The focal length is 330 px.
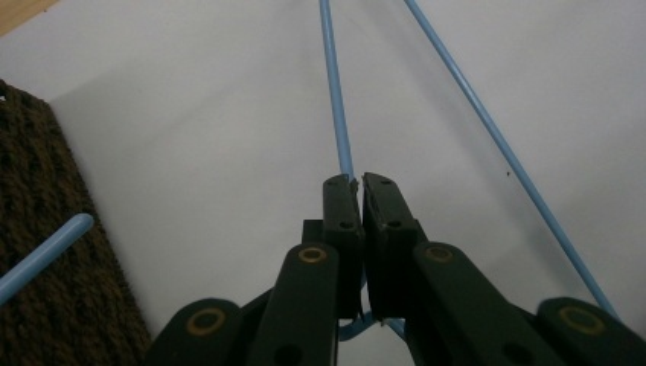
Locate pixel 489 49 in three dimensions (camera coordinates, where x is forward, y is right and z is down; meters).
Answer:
(0.174, 0.088, -0.071)

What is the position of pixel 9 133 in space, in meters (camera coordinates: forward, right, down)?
(0.157, -0.150, -0.024)

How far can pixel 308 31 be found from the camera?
188 mm

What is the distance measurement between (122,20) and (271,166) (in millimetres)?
137

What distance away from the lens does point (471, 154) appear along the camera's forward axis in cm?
16.5

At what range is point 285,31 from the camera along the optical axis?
0.189 meters

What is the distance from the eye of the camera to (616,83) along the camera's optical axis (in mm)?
163

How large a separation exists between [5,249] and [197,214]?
0.245ft

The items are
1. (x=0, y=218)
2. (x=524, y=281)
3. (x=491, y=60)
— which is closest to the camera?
(x=0, y=218)

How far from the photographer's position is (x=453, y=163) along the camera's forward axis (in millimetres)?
166

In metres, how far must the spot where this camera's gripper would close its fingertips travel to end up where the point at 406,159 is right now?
0.067

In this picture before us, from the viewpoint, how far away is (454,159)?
0.166 metres

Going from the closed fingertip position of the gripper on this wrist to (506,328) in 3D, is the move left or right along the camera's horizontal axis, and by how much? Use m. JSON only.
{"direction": "right", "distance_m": 0.018}

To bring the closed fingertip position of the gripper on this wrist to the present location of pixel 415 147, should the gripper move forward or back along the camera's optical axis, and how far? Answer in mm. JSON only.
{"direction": "forward", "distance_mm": 56}

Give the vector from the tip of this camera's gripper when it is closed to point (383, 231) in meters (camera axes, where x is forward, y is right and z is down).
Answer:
(-0.040, 0.004, 0.003)

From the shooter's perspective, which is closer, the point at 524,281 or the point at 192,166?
the point at 524,281

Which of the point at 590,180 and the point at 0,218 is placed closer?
the point at 0,218

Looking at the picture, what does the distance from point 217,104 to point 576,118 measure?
7.38 inches

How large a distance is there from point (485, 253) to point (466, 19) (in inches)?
4.90

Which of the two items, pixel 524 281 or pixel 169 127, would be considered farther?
pixel 169 127

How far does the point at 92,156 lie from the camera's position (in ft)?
0.621

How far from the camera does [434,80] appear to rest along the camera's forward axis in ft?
0.572

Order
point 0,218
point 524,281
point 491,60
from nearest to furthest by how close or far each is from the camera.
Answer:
point 0,218
point 524,281
point 491,60

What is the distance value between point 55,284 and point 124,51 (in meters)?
0.139

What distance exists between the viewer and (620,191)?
15.4 centimetres

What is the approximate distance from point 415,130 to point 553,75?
0.076 m

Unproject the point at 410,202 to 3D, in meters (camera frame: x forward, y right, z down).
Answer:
(0.165, 0.044, 0.009)
